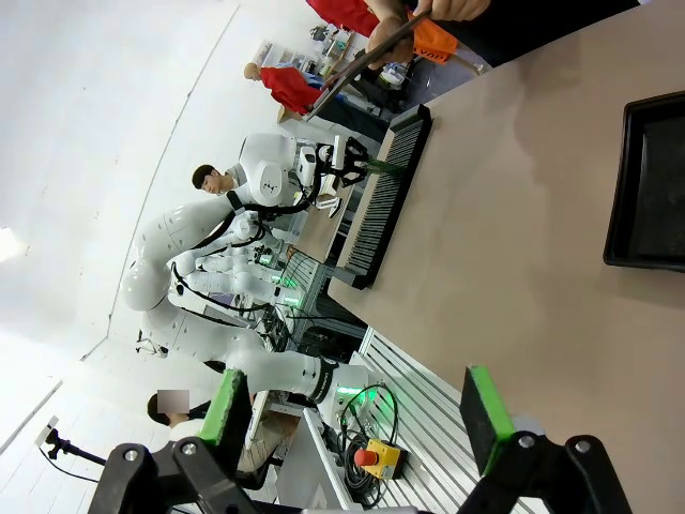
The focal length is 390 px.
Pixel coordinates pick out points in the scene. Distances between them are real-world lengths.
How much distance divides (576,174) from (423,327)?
0.35 meters

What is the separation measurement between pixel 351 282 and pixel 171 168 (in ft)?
14.57

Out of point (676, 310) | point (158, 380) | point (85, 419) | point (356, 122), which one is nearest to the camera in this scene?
point (676, 310)

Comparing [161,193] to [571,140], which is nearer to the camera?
[571,140]

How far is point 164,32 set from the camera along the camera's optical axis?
408.1 centimetres

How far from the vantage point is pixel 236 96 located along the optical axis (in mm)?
4587

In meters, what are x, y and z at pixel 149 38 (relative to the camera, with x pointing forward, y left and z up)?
(4.029, 2.585, 3.010)

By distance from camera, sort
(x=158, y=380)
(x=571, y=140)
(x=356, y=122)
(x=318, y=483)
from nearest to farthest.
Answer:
(x=571, y=140)
(x=318, y=483)
(x=356, y=122)
(x=158, y=380)

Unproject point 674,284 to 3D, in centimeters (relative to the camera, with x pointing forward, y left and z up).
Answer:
(25.3, -29.6, -1.7)

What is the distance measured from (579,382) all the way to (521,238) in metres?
0.22

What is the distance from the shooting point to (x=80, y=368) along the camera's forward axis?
3675 millimetres

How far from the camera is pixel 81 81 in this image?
12.592 feet

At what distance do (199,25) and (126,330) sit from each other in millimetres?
4301

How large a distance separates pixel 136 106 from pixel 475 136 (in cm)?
491.3

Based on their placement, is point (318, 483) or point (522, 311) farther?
point (318, 483)

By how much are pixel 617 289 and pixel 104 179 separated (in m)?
5.28

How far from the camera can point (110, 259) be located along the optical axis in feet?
14.68

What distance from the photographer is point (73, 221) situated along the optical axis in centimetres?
417.6

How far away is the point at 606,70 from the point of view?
15.29 inches

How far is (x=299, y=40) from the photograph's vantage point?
184.11 inches

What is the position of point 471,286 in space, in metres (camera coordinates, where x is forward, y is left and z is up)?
(0.556, -0.191, -0.032)

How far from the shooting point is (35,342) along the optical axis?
3541mm

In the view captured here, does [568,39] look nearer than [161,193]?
Yes
